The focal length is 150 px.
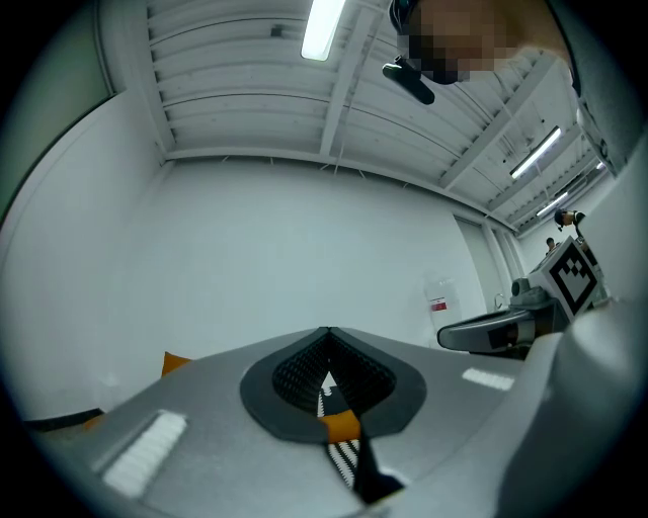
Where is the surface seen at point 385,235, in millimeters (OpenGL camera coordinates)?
(582, 222, -1418)

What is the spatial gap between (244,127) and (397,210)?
1.904m

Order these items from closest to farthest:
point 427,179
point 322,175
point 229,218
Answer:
point 229,218, point 322,175, point 427,179

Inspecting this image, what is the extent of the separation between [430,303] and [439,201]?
1.783 m

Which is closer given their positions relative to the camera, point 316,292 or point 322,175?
point 316,292

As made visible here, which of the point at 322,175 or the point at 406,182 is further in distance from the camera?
the point at 406,182

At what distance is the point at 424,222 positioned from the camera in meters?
1.670

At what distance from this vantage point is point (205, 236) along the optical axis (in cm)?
102.3

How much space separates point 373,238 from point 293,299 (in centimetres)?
88.7

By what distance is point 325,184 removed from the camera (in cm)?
153.0

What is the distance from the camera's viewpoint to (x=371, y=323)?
1.045 m

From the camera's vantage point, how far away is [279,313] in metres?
0.947

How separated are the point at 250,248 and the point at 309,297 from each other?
571 mm

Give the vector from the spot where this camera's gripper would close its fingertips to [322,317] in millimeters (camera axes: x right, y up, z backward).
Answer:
(-27, -349, -886)

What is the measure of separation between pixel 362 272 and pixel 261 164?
1.563 m

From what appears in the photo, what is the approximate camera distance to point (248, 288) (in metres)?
0.960

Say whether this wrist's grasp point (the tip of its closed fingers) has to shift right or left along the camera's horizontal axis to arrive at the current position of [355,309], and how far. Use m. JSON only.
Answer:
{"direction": "right", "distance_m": 0.214}

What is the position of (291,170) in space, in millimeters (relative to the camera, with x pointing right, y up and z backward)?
(-374, 960, -1516)

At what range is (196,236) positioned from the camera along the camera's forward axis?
1005mm

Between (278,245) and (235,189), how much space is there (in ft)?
2.491

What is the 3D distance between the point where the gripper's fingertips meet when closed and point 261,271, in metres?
1.026

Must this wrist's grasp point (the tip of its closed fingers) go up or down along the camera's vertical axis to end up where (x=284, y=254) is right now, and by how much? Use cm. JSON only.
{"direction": "up", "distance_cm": 8.0}

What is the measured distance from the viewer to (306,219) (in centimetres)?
129.3

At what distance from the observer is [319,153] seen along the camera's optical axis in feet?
4.640

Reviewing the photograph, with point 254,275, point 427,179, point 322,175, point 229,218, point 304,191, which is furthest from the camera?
point 427,179

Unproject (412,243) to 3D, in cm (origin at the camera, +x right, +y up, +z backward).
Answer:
(91.2, 15.4, -146.6)

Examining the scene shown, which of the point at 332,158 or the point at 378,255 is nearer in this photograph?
the point at 378,255
